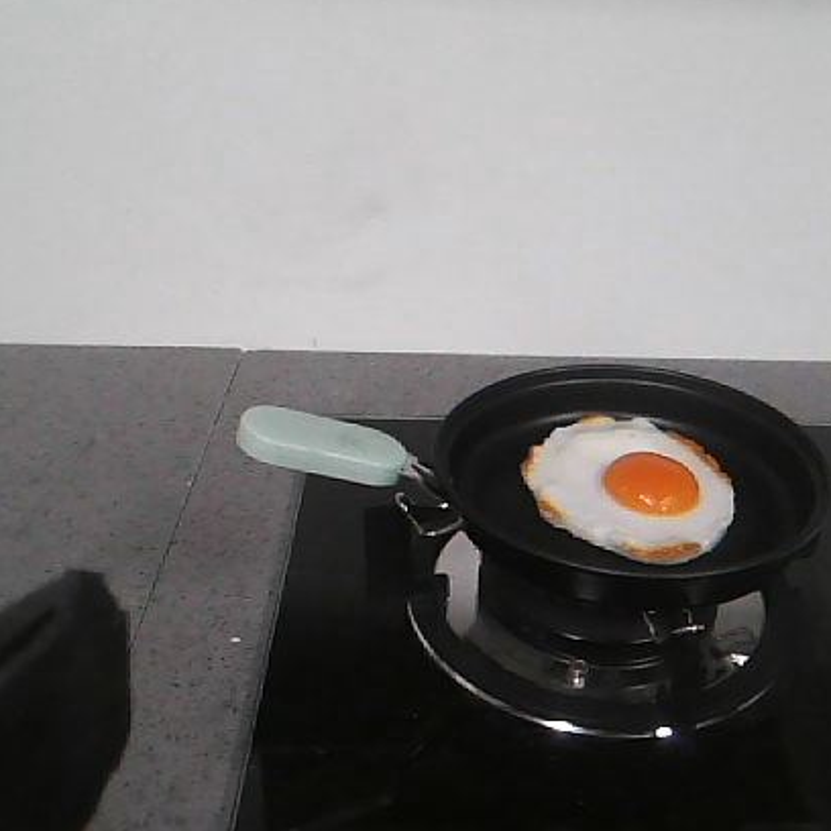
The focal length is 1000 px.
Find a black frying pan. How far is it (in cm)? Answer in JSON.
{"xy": [502, 440], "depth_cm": 46.3}
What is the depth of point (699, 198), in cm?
65.3
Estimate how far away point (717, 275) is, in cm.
68.3
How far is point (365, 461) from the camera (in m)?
0.380
